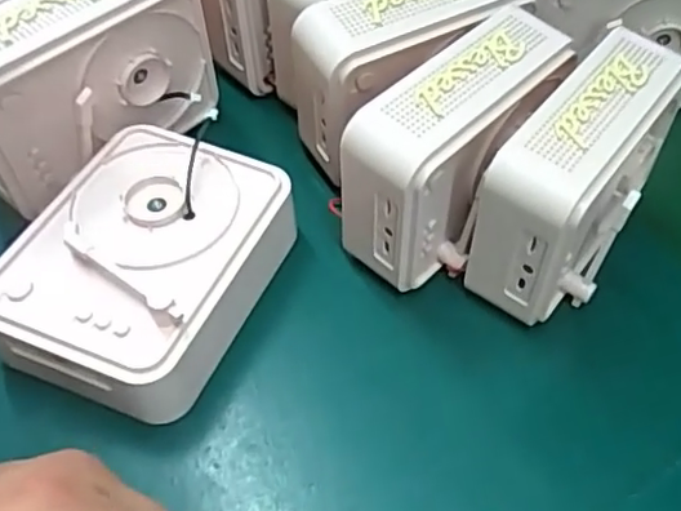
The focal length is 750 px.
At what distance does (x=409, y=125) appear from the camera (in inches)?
12.17

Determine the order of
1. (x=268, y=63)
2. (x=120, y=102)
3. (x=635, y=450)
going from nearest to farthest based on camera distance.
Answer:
(x=635, y=450) < (x=120, y=102) < (x=268, y=63)

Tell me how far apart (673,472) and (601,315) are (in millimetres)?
81

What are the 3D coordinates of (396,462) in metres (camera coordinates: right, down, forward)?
(0.025, 0.089, 0.327)

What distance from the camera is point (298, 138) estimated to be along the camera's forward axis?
44.5 cm

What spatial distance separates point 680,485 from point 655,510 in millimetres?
16

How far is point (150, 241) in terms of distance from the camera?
351 mm

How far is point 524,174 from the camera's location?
0.294m

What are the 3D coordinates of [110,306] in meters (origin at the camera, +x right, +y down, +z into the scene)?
(-0.095, 0.021, 0.329)

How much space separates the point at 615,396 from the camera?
33.7 cm

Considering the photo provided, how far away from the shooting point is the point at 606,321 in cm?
36.0

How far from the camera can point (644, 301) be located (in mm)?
371

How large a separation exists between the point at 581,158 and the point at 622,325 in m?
0.107

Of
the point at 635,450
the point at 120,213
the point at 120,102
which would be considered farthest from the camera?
the point at 120,102

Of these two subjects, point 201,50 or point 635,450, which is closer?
point 635,450

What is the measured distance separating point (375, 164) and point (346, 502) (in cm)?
14.1

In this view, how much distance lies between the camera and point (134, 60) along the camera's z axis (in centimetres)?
38.3

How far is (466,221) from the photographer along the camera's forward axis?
36.0 centimetres

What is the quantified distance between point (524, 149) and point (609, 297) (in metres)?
0.115

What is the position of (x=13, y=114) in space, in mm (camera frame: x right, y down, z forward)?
(-145, -64, 353)

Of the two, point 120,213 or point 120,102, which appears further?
point 120,102

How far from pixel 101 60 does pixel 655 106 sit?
25.8cm
